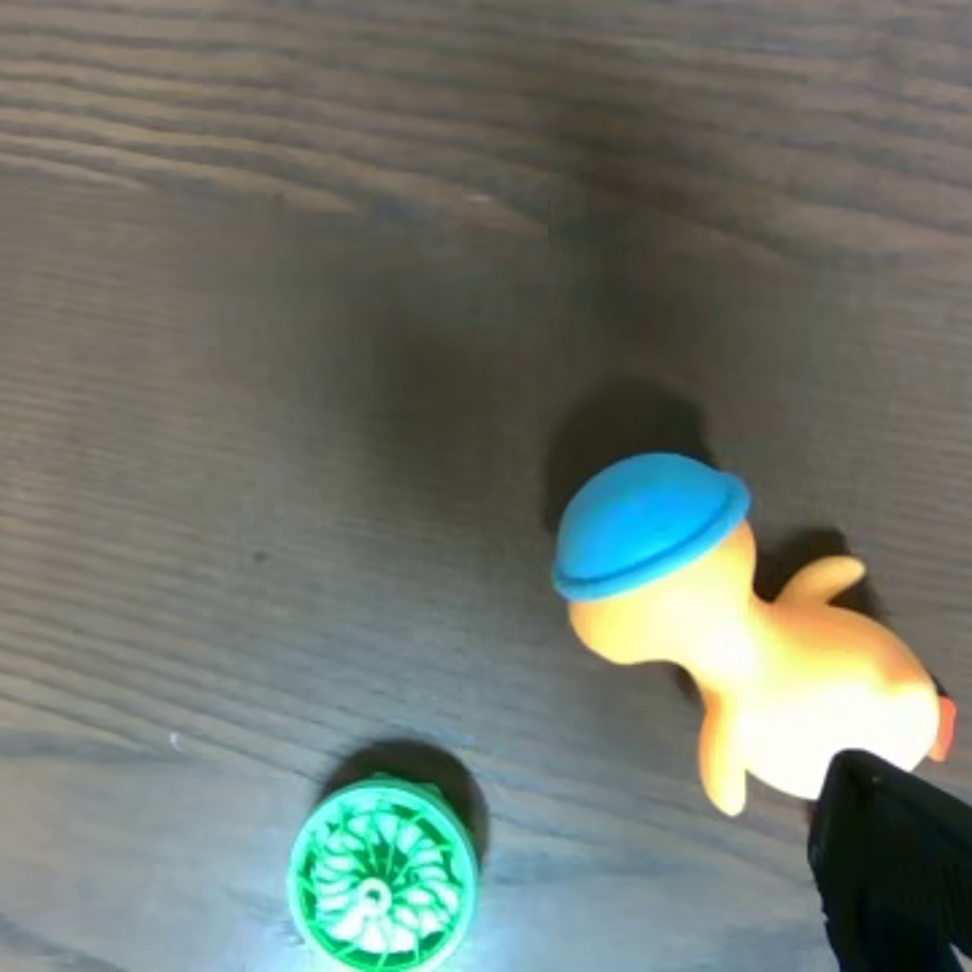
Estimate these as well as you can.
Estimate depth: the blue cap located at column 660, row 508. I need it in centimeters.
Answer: 21.3 centimeters.
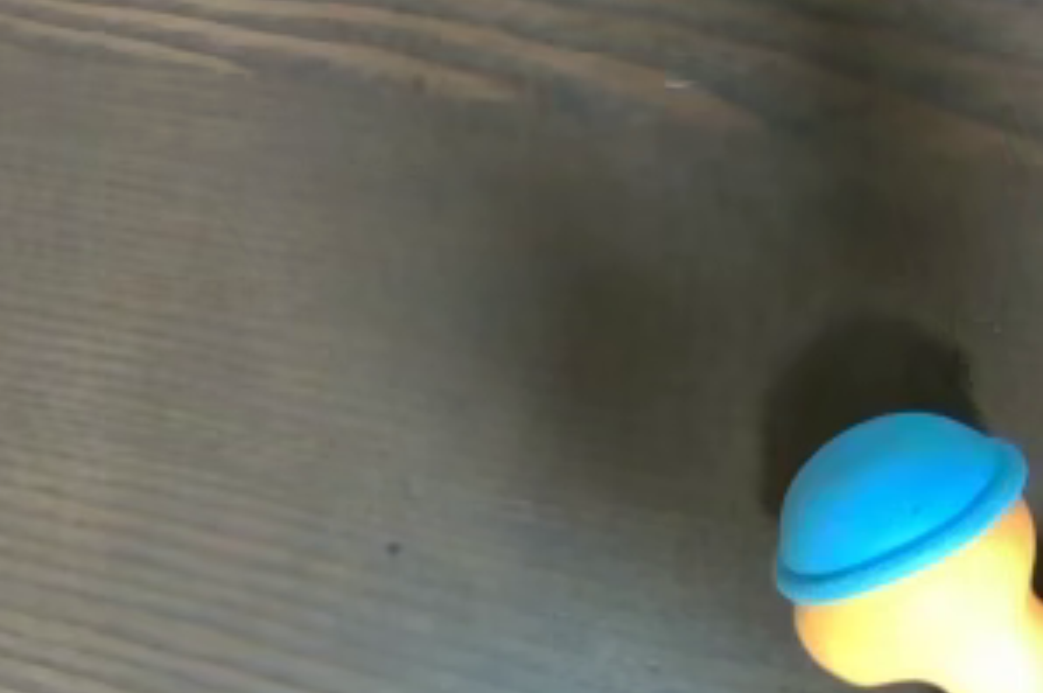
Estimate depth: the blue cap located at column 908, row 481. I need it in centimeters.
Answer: 21.4 centimeters.
